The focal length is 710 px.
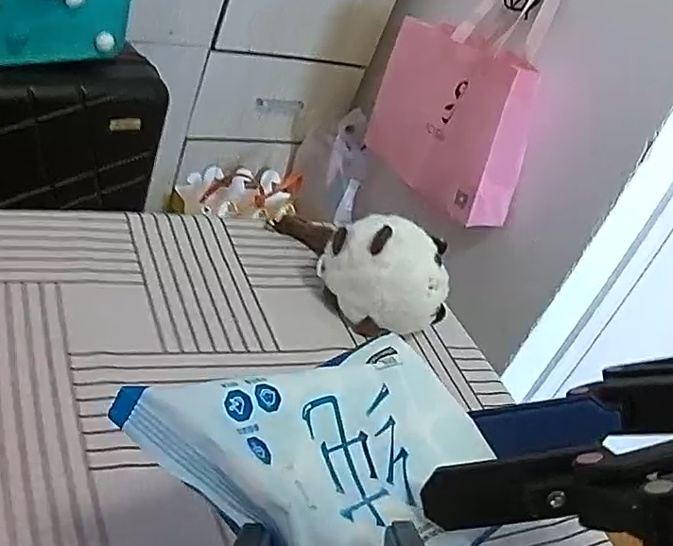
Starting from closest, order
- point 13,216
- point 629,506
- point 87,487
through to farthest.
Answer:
point 629,506
point 87,487
point 13,216

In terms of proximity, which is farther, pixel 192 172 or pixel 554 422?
pixel 192 172

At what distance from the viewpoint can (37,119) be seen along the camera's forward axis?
2.792ft

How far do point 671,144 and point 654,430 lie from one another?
74.0 cm

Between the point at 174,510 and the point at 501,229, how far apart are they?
845 millimetres

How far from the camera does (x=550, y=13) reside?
95.9cm

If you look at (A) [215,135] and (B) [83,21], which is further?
(A) [215,135]

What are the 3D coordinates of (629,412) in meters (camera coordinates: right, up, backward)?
(0.098, -0.044, -0.218)

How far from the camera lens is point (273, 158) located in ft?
4.567

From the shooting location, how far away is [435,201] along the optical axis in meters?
1.072

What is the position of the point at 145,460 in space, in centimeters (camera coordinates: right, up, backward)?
(-8.8, -8.5, -30.8)

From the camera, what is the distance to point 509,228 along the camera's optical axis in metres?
1.040

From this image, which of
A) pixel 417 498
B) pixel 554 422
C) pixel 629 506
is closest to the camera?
pixel 629 506

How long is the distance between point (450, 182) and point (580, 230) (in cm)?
21.3

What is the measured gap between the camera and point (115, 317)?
376 mm

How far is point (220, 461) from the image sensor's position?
149 millimetres

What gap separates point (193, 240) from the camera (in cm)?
45.9

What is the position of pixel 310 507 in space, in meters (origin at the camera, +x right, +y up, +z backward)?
(-0.006, -0.052, -0.152)

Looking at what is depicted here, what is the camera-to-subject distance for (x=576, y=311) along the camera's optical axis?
39.33 inches

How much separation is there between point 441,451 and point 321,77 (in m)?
1.196

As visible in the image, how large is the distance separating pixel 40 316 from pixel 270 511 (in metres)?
0.256

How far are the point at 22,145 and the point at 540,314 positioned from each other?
751 mm
